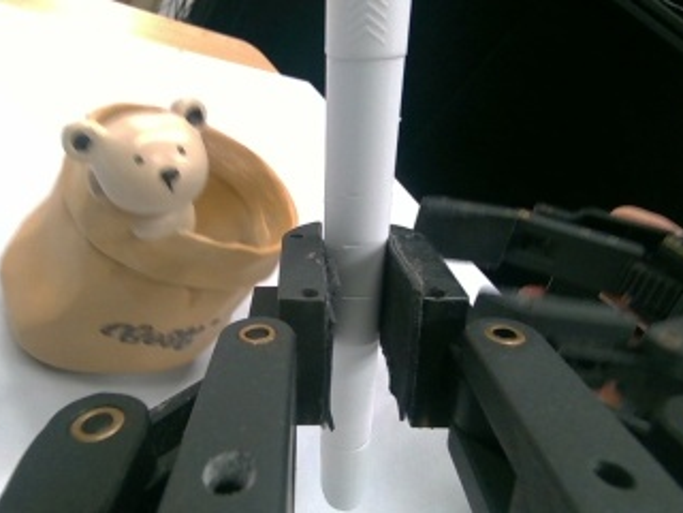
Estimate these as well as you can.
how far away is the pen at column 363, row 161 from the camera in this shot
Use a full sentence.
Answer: Seen from the camera, the pen at column 363, row 161 lies at a depth of 9.3 cm.
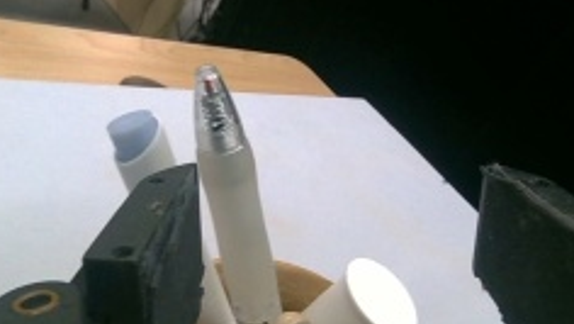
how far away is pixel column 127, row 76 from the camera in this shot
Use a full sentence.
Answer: Seen from the camera, pixel column 127, row 76 lies at a depth of 40.9 cm.
